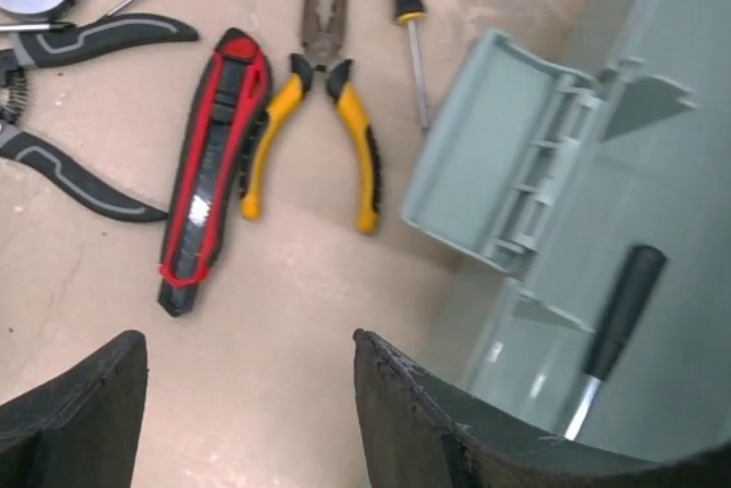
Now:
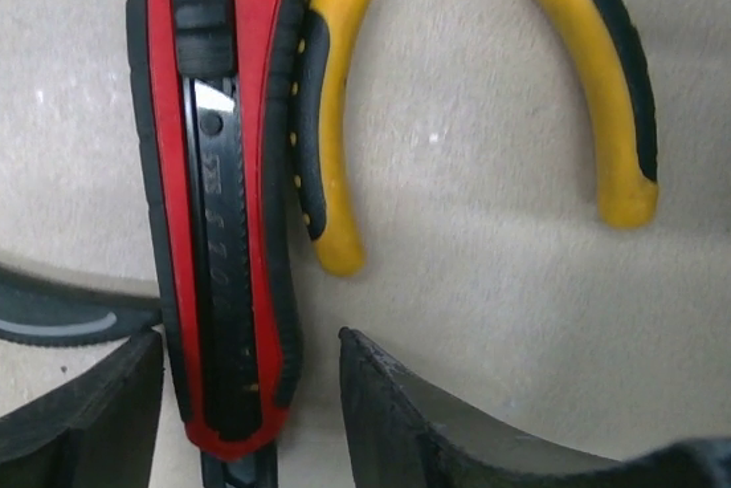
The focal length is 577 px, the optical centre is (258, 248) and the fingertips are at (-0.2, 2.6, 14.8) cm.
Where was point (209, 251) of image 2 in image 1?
[196, 191]
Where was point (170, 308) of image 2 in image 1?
[172, 210]
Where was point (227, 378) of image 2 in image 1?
[186, 248]
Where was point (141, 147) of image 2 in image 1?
[183, 142]
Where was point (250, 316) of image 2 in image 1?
[205, 223]
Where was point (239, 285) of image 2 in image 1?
[205, 208]
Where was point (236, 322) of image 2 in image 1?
[198, 224]
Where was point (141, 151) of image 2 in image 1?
[182, 144]
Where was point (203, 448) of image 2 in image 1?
[164, 277]
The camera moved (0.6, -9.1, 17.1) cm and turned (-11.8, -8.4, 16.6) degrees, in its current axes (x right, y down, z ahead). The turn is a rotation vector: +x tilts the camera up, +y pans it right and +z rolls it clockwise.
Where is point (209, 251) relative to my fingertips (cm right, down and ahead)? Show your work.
In image 1: (196, 191)
Lens distortion: small
Corrected for the turn = (196, 191) rotated by (11.8, 8.4, -16.6) degrees = (247, 78)
Disparity in y = 78 − 251 = -173 px
Pixels from centre = 78 − 248 = -170 px
Depth = (focal length × move down − pixels from centre × move ahead) ÷ disparity = (577 × (-9.1) − (-170) × 17.1) ÷ (-173) = (-5250.7 − (-2907)) ÷ (-173) = -2343.7 ÷ (-173) = 13.5 cm
Right of the camera = (x − centre x) × depth ÷ focal length = (209 − 258) × 13.5 ÷ 577 = -1.1 cm
Down from the camera = (y − centre y) × depth ÷ focal length = (251 − 248) × 13.5 ÷ 577 = 0.1 cm
From the fingertips = (right, down, depth) − fingertips = (-1.1, 0.1, 13.5) − (-0.2, 2.6, 14.8) = (-0.9, -2.5, -1.3) cm
Between the fingers? no
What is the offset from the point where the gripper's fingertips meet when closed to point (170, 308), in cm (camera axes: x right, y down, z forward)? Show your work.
In image 1: (172, 210)
Lens distortion: small
Corrected for the turn = (172, 210) rotated by (11.8, 8.4, -16.6) degrees = (230, 105)
Disparity in y = 105 − 308 = -203 px
Pixels from centre = 105 − 248 = -143 px
Depth = (focal length × move down − pixels from centre × move ahead) ÷ disparity = (577 × (-9.1) − (-143) × 17.1) ÷ (-203) = (-5250.7 − (-2445.3)) ÷ (-203) = -2805.4 ÷ (-203) = 13.8 cm
Right of the camera = (x − centre x) × depth ÷ focal length = (170 − 258) × 13.8 ÷ 577 = -2.1 cm
Down from the camera = (y − centre y) × depth ÷ focal length = (308 − 248) × 13.8 ÷ 577 = 1.4 cm
From the fingertips = (right, down, depth) − fingertips = (-2.1, 1.4, 13.8) − (-0.2, 2.6, 14.8) = (-1.9, -1.2, -1.0) cm
Between the fingers? maybe
